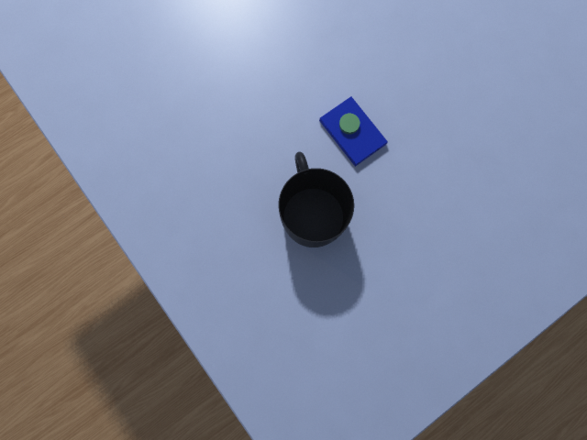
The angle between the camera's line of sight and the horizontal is 79°.
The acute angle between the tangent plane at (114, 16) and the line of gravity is 90°.
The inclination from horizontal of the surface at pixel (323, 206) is 0°.
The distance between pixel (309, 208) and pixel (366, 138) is 11.2 cm.
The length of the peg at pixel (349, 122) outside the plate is 0.7 cm.
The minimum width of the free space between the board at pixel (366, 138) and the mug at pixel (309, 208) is 4.5 cm.
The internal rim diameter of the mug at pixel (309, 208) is 7.9 cm.
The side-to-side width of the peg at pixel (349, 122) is 2.5 cm.
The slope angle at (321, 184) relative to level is 85°.
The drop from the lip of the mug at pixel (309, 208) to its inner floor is 7.0 cm.
